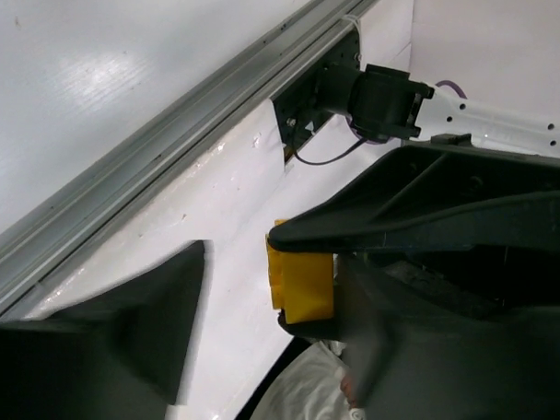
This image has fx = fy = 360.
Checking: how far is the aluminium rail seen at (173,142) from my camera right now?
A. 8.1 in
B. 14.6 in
B
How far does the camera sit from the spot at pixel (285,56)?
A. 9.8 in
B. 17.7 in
B
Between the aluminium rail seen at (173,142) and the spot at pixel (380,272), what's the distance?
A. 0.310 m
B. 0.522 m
A
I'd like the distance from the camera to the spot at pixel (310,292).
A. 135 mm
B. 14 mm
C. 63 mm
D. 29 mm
A
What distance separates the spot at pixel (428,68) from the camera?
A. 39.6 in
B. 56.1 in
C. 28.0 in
C
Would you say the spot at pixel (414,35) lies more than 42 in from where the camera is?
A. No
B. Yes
A
